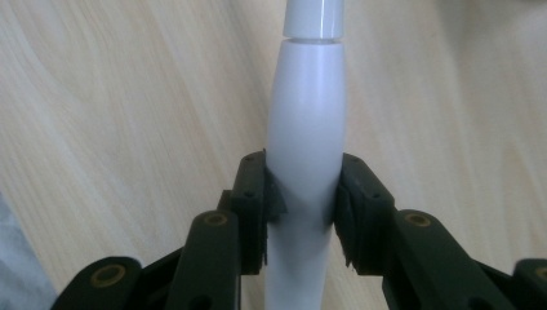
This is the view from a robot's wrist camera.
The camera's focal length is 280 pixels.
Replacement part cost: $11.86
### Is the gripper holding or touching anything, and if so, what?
A smooth white rounded stick

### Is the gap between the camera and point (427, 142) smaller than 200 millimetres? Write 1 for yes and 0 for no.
1

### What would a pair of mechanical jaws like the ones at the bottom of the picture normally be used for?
They are normally used for grasping and holding objects.

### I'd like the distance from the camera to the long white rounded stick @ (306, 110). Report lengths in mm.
Estimated at 77 millimetres.

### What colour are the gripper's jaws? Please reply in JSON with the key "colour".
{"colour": "black"}

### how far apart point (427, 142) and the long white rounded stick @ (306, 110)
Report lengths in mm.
Straight line: 106 millimetres.

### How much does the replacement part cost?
The replacement part costs $11.86.

